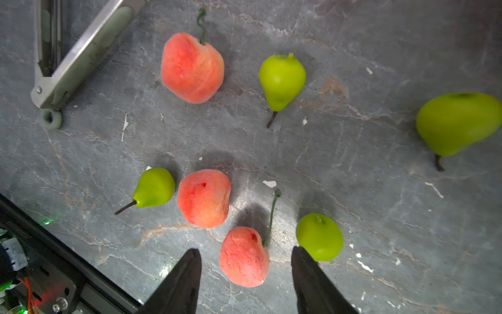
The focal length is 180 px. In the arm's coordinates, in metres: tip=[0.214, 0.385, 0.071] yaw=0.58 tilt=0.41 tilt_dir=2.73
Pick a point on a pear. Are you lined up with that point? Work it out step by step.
Pear: at (319, 236)
Spot straight below the gripper: (260, 208)
Gap right in the picture ≈ 0.044 m
Gap up in the picture ≈ -0.004 m
Picture right, in the arm's axes = (cos(yaw), sin(yaw)) = (cos(0.58), sin(0.58)) = (0.836, 0.548)
Picture up, in the arm's axes = (-sin(yaw), cos(yaw)) = (-0.548, 0.836)
Move = gap right × picture right + gap up × picture up = 0.044 × (0.836, 0.548) + (-0.004) × (-0.548, 0.836) = (0.039, 0.021) m
Goal = tip + move = (0.214, 0.385) + (0.039, 0.021) = (0.253, 0.406) m
Distance to move = √(0.039² + 0.021²) = 0.044 m
Lined up (within 0.02 m)? 0.044 ≥ 0.02, so no
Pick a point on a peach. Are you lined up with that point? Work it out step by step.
Peach: at (244, 256)
Spot straight below the gripper: (260, 208)
Gap right in the picture ≈ -0.007 m
Gap up in the picture ≈ -0.019 m
Picture right, in the arm's axes = (cos(yaw), sin(yaw)) = (cos(0.58), sin(0.58)) = (0.836, 0.548)
Picture up, in the arm's axes = (-sin(yaw), cos(yaw)) = (-0.548, 0.836)
Move = gap right × picture right + gap up × picture up = -0.007 × (0.836, 0.548) + (-0.019) × (-0.548, 0.836) = (0.005, -0.020) m
Goal = tip + move = (0.214, 0.385) + (0.005, -0.020) = (0.219, 0.365) m
Distance to move = √(0.005² + (-0.020)²) = 0.021 m
Lined up (within 0.02 m)? 0.021 ≥ 0.02, so no
